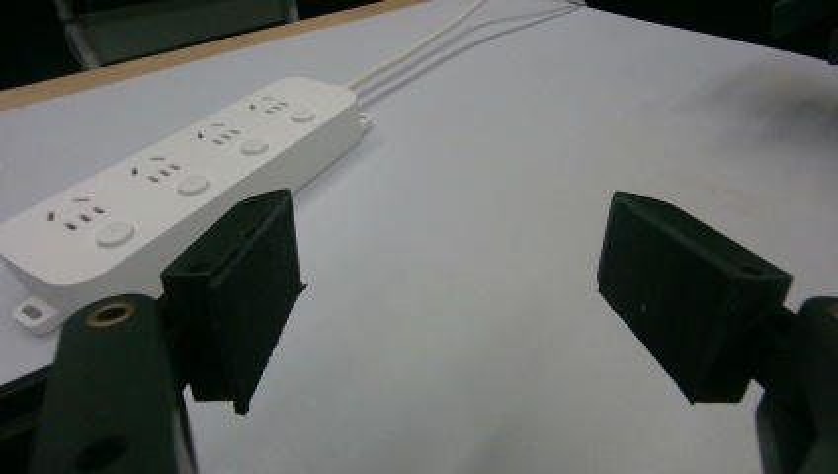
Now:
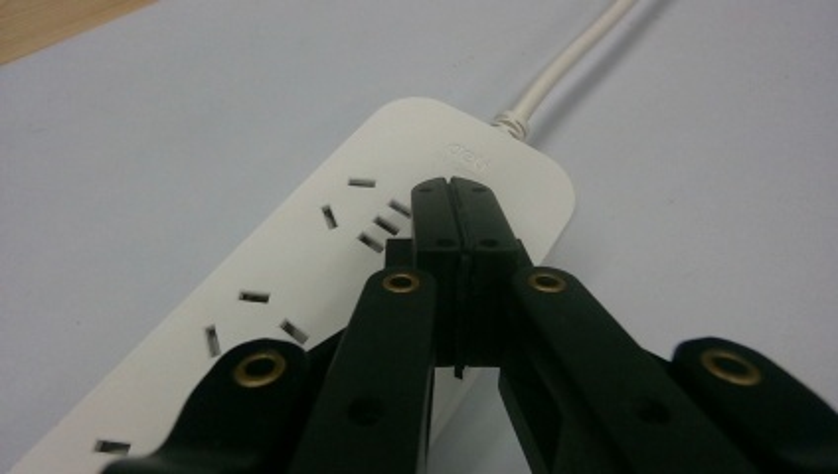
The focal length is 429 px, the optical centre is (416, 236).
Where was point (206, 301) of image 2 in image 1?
[197, 127]
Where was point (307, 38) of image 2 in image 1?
[248, 81]
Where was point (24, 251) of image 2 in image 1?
[92, 154]
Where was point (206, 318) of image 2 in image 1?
[197, 131]
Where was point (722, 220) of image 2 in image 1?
[444, 130]
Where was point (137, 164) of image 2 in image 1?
[153, 124]
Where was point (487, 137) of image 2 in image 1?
[323, 87]
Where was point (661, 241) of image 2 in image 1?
[414, 137]
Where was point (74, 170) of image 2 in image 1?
[118, 127]
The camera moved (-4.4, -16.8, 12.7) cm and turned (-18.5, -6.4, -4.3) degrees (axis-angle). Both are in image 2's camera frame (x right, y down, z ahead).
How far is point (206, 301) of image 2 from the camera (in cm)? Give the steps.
Match in image 1: (197, 127)
Lens distortion: small
With the camera's turn undone = (197, 127) rotated by (18.5, 6.4, 4.3) degrees = (242, -46)
Disparity in y = -46 - 301 = -347 px
Pixels from centre = -46 - 236 = -282 px
Depth = (focal length × move down - pixels from centre × move ahead) / disparity = (429 × (-16.8) - (-282) × 12.7) / (-347) = (-7207.2 - (-3581.4)) / (-347) = -3625.8 / (-347) = 10.4 cm
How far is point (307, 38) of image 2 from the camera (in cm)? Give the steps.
Match in image 1: (248, 81)
Lens distortion: small
With the camera's turn undone = (248, 81) rotated by (18.5, 6.4, 4.3) degrees = (294, -106)
Disparity in y = -106 - 38 = -144 px
Pixels from centre = -106 - 236 = -342 px
Depth = (focal length × move down - pixels from centre × move ahead) / disparity = (429 × (-16.8) - (-342) × 12.7) / (-144) = (-7207.2 - (-4343.4)) / (-144) = -2863.8 / (-144) = 19.9 cm
